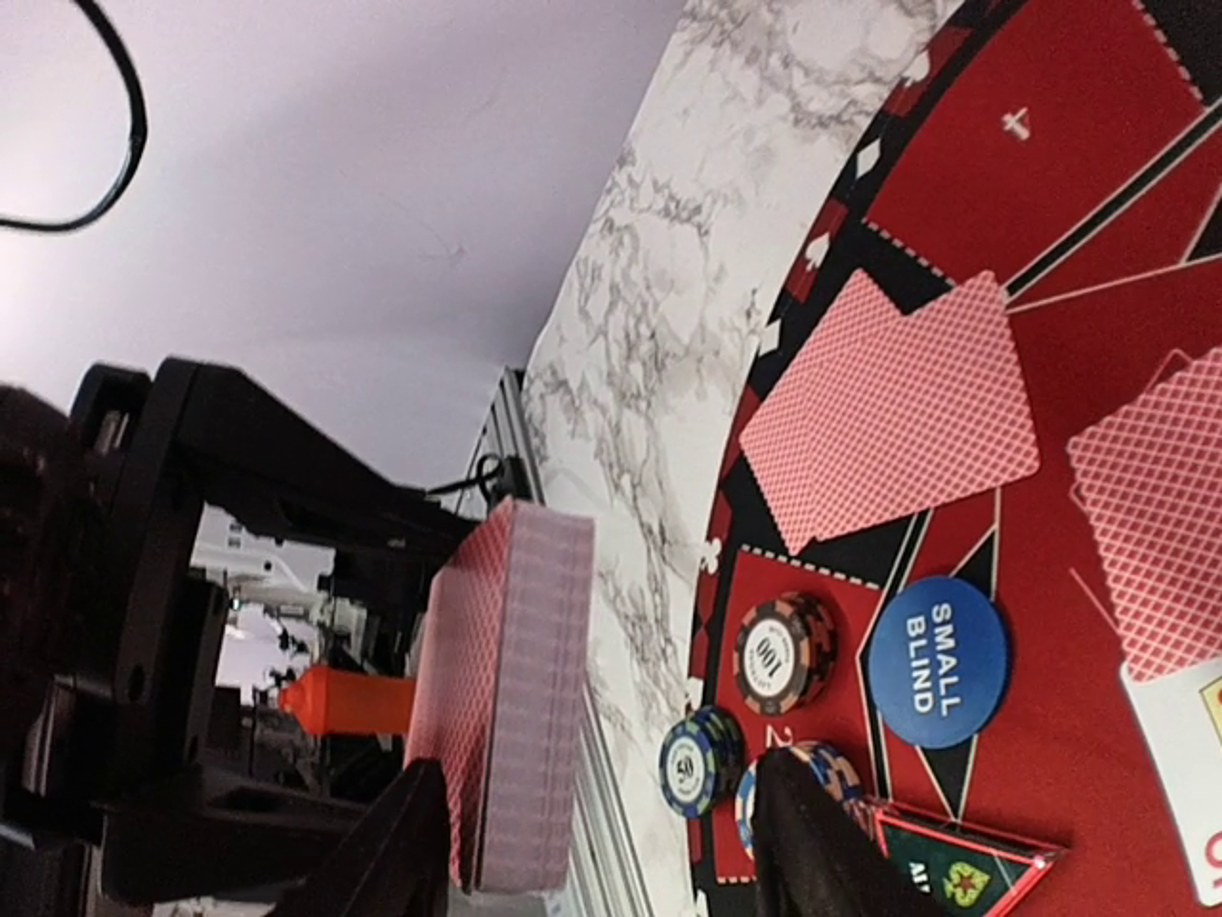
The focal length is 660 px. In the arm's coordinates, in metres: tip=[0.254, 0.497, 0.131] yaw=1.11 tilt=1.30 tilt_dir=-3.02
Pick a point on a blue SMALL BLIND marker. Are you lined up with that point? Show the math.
Blue SMALL BLIND marker: pixel (940, 648)
Going straight down, the gripper lands at: (602, 787)
Gap right in the picture ≈ -0.011 m (measured parallel to the ground, though from here the point appears right of the landing spot)
Gap up in the picture ≈ 0.028 m
Picture right, in the arm's axes = (cos(yaw), sin(yaw)) = (cos(1.11), sin(1.11)) = (0.445, 0.896)
Picture up, in the arm's axes = (-sin(yaw), cos(yaw)) = (-0.896, 0.445)
Move = gap right × picture right + gap up × picture up = -0.011 × (0.445, 0.896) + 0.028 × (-0.896, 0.445) = (-0.030, 0.003) m
New position = tip + move = (0.254, 0.497) + (-0.030, 0.003) = (0.224, 0.500) m
Distance to move = √((-0.030)² + 0.003²) = 0.030 m
Lined up (within 0.02 m)? 0.030 ≥ 0.02, so no
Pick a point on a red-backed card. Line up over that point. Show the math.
Red-backed card: pixel (1148, 463)
Going straight down, the gripper lands at: (602, 787)
Gap right in the picture ≈ 0.060 m
Gap up in the picture ≈ 0.052 m
Picture right, in the arm's axes = (cos(yaw), sin(yaw)) = (cos(1.11), sin(1.11)) = (0.445, 0.896)
Picture up, in the arm's axes = (-sin(yaw), cos(yaw)) = (-0.896, 0.445)
Move = gap right × picture right + gap up × picture up = 0.060 × (0.445, 0.896) + 0.052 × (-0.896, 0.445) = (-0.020, 0.077) m
New position = tip + move = (0.254, 0.497) + (-0.020, 0.077) = (0.234, 0.574) m
Distance to move = √((-0.020)² + 0.077²) = 0.080 m
Already lined up (within 0.02 m)? 0.080 ≥ 0.02, so no
